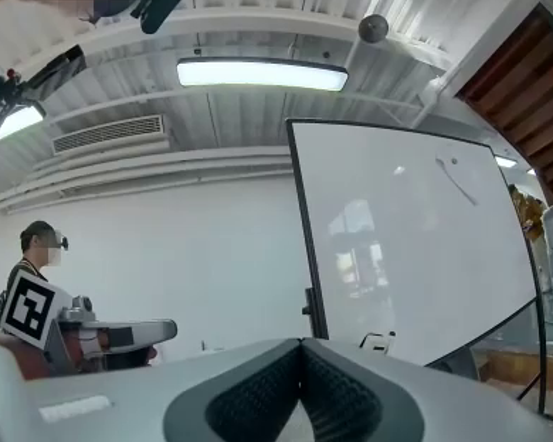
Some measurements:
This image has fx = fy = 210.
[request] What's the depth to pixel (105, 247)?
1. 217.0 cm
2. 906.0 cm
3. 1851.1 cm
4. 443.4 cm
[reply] 1
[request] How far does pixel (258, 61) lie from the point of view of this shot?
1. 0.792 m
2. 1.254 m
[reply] 2
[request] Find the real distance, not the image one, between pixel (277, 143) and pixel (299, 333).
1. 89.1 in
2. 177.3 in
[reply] 1
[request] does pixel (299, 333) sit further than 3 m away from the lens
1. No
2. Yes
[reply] 1
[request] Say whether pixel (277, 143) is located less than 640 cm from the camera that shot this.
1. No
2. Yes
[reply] 2
